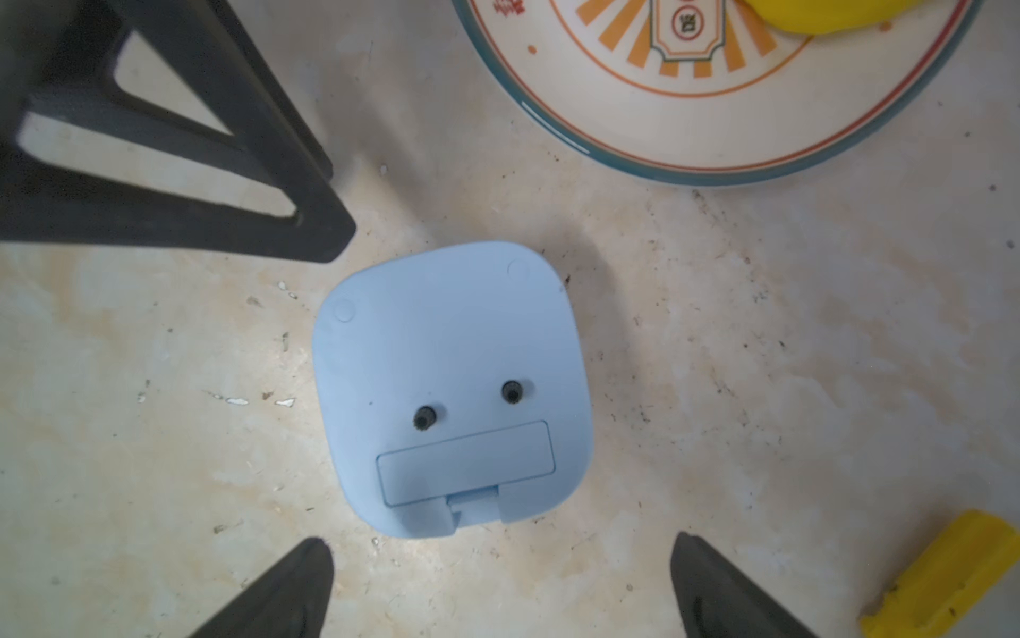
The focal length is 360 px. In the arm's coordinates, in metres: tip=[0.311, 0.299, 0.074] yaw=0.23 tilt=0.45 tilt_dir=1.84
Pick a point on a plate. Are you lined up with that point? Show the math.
Plate: pixel (692, 96)
Going straight down, the gripper lands at: (507, 500)
Error right in the image ~ 0.071 m
Error up in the image ~ 0.138 m
Image right, in the arm's axes = (cos(yaw), sin(yaw)) = (cos(0.23), sin(0.23)) = (0.974, 0.228)
Image up, in the arm's axes = (-sin(yaw), cos(yaw)) = (-0.228, 0.974)
Move = error right * image right + error up * image up = 0.071 * (0.974, 0.228) + 0.138 * (-0.228, 0.974) = (0.038, 0.151) m
New position = tip + move = (0.311, 0.299) + (0.038, 0.151) = (0.349, 0.450) m
Length of the move = sqrt(0.038**2 + 0.151**2) = 0.156 m
Lined up (within 0.02 m)? 0.156 >= 0.02, so no
